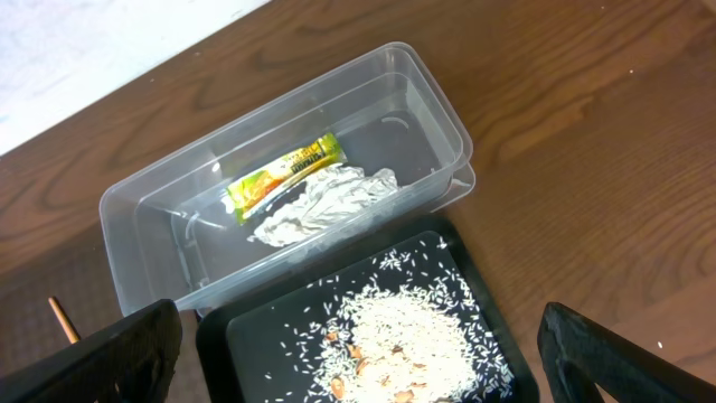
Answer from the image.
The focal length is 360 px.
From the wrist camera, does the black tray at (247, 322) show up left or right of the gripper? left
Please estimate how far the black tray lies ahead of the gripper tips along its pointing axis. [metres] 0.22
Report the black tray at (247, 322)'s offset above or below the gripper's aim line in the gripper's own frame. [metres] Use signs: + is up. -0.20
